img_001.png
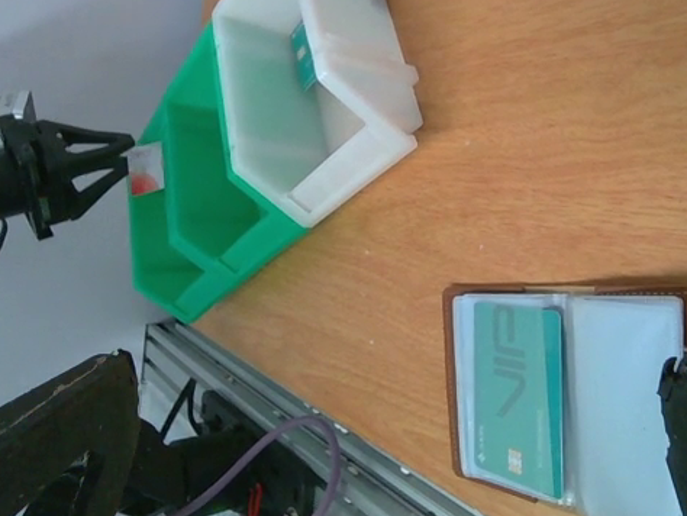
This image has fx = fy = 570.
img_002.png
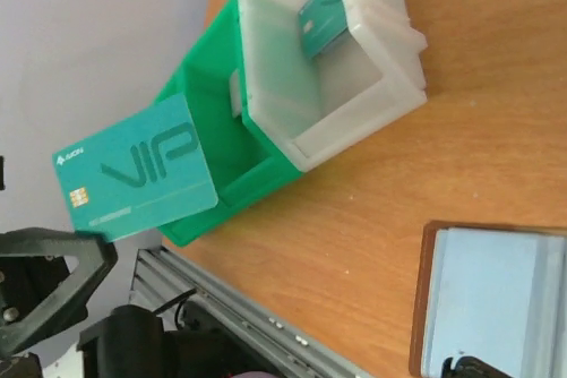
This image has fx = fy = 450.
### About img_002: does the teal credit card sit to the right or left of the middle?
left

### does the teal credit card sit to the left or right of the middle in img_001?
right

